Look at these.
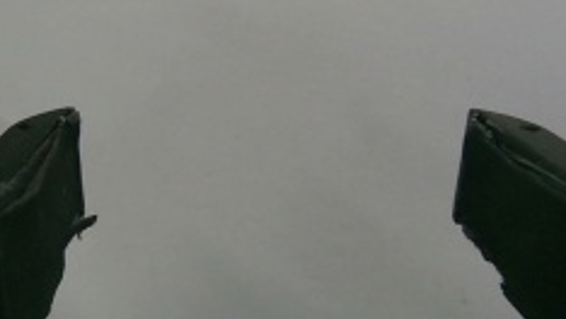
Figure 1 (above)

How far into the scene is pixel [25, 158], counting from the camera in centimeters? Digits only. 7.3
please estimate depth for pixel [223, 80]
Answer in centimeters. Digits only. 20.4
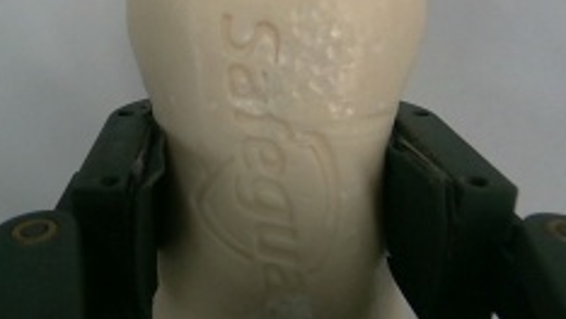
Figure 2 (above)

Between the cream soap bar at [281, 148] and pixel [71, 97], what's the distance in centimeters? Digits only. 8.9
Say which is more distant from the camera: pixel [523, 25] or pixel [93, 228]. pixel [523, 25]
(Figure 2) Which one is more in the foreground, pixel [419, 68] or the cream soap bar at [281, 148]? cream soap bar at [281, 148]
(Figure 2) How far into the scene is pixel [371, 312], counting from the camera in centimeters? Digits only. 8.7
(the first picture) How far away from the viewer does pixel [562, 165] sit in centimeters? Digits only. 7.9
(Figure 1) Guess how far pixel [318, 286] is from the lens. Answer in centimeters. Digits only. 17.3
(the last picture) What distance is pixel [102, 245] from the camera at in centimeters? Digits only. 6.9
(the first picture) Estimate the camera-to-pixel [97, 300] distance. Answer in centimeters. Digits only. 16.3
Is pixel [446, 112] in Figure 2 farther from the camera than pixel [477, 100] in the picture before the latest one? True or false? false
